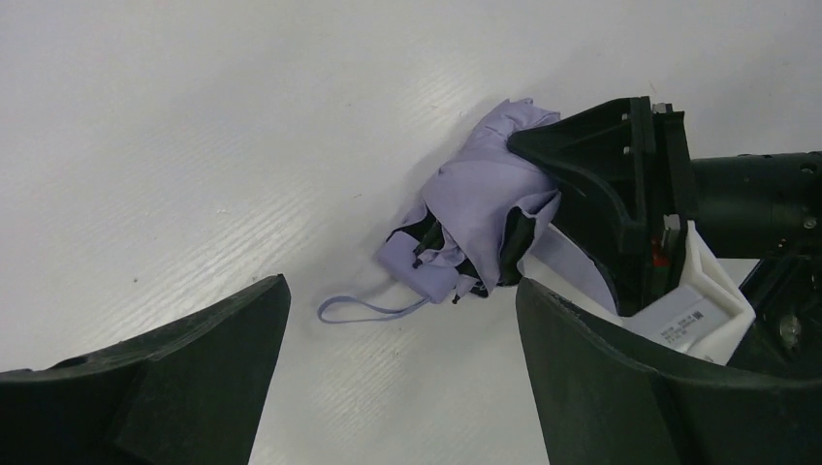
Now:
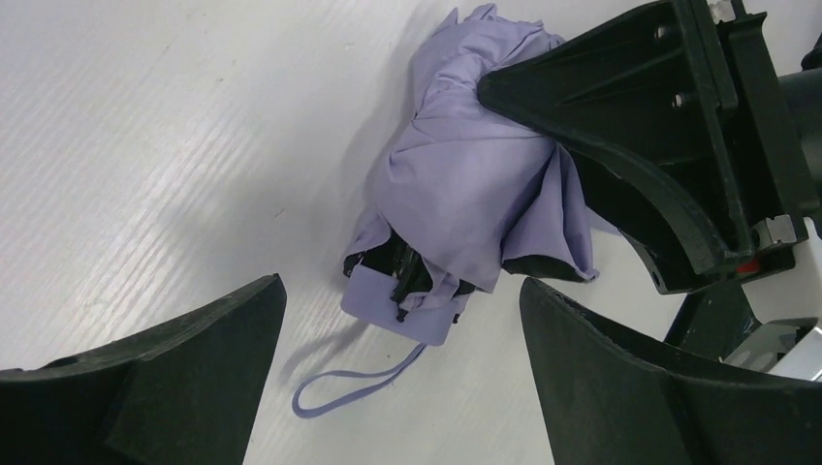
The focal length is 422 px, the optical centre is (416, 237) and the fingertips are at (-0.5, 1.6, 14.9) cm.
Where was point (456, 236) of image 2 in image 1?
[470, 221]
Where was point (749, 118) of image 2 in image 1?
[667, 165]
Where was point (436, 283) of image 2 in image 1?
[447, 247]
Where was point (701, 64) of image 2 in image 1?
[638, 130]
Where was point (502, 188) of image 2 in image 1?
[507, 196]
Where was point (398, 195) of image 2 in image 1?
[438, 186]
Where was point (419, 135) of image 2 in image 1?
[462, 157]
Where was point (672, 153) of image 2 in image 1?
[613, 174]
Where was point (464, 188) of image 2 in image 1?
[483, 191]
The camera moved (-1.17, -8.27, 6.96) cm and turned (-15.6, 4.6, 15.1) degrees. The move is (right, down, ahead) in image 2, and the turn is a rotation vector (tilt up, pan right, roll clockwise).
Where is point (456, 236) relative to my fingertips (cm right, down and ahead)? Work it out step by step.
In image 1: (470, 221)
Lens distortion: small
Without the rotation = (470, 221) rotated by (15.6, -4.6, -15.1) degrees = (416, 94)
Shift in y = 94 - 236 = -142 px
Pixels from centre = 94 - 237 = -143 px
Depth = (focal length * move down - pixels from centre * move ahead) / shift = (422 * (-8.27) - (-143) * 6.96) / (-142) = (-3489.94 - (-995.28)) / (-142) = -2494.66 / (-142) = 17.6 cm
Right of the camera = (x - centre x) * depth / focal length = (456 - 416) * 17.6 / 422 = 1.7 cm
Down from the camera = (y - centre y) * depth / focal length = (236 - 237) * 17.6 / 422 = 0.0 cm
From the fingertips = (right, down, depth) - fingertips = (1.7, 0.0, 17.6) - (-0.5, 1.6, 14.9) = (2.2, -1.6, 2.7) cm
Between the fingers? no
